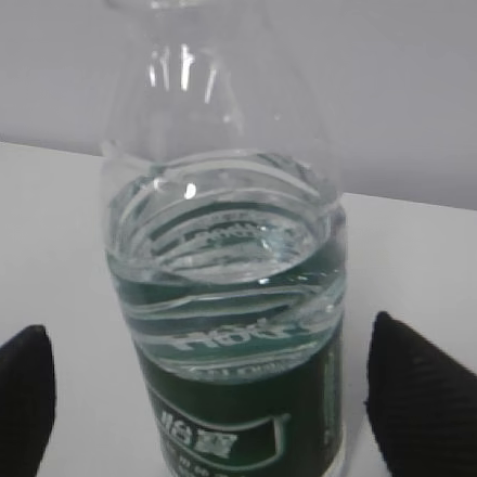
displacement to the bottle, fingertip origin, gripper axes
Roughly is fine. Use a full sentence.
Answer:
In the end effector's own frame, reaching the bottle takes a move of 0 centimetres left, 1 centimetre up and 0 centimetres back.
